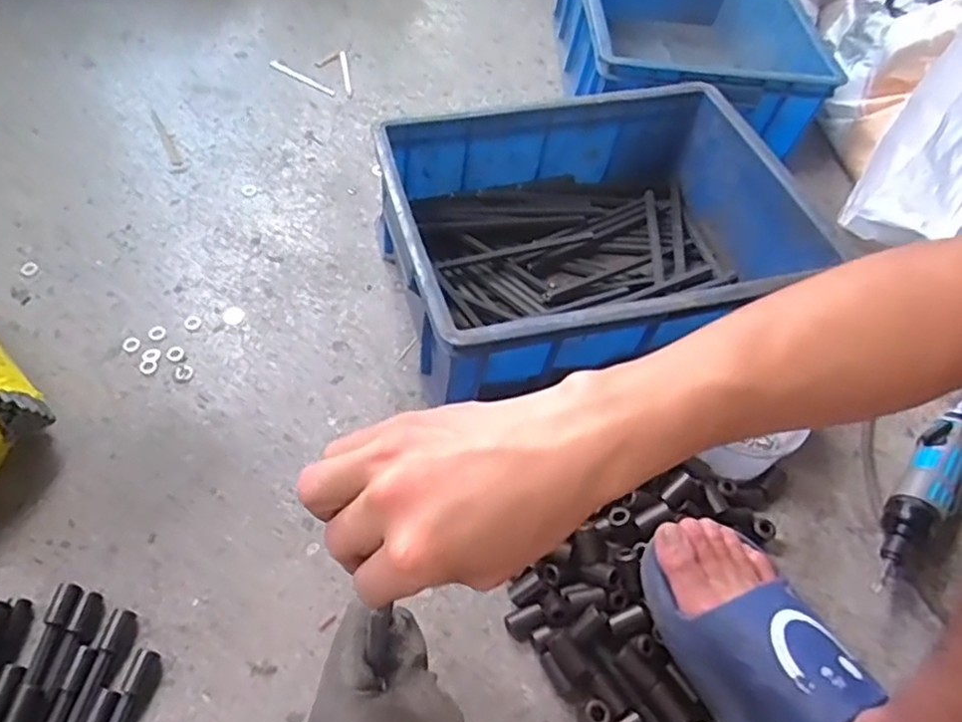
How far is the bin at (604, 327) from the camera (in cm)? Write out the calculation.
Opposite edges: (405, 295), (835, 242)
True size ≈ 45.1 cm
Apparent size = √((835 - 405)² + (295 - 242)²) = 433 px
Focal length ≈ 670 px
Depth = focal length × true size / apparent size = 670 × 45.1 / 433 = 69.8 cm
